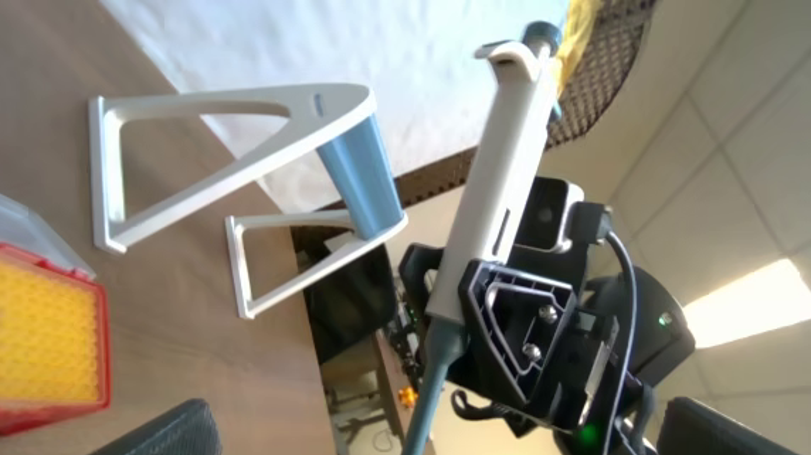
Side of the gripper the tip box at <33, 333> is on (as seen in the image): left
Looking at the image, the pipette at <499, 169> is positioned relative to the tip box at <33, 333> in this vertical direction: up.
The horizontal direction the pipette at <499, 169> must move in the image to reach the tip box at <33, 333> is left.
